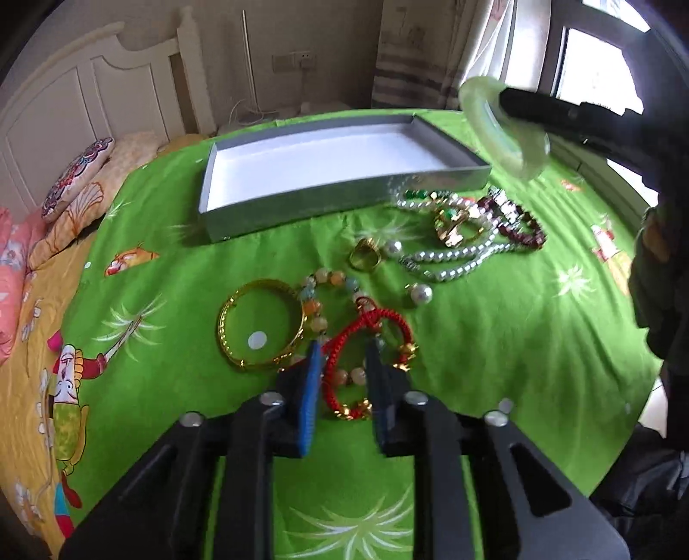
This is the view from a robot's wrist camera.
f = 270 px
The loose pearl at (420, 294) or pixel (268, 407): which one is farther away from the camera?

the loose pearl at (420, 294)

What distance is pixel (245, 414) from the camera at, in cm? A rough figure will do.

roughly 7 centimetres

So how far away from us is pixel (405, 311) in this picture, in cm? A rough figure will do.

roughly 17 centimetres

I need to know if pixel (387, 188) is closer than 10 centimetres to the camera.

no

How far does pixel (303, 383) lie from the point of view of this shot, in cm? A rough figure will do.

roughly 9 centimetres

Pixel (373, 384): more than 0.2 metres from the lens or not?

no

